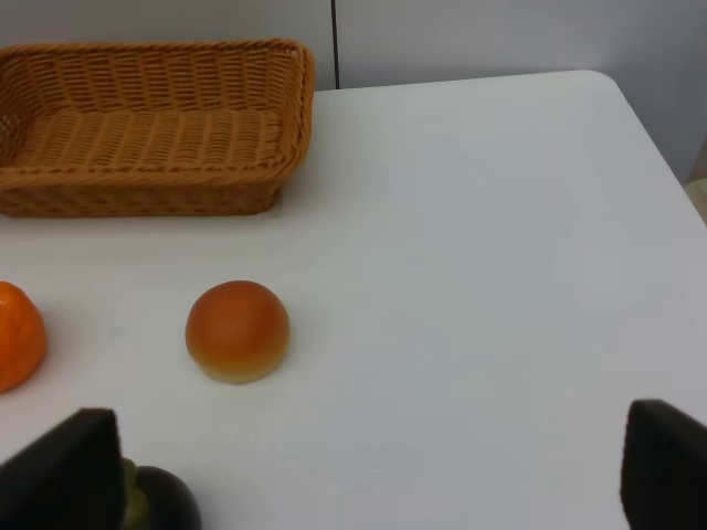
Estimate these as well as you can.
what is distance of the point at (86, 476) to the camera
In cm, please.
About 10 centimeters from the camera.
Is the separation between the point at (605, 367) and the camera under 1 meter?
Yep
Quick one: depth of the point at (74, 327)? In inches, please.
Maybe 19 inches.
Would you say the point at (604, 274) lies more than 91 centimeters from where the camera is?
Nope
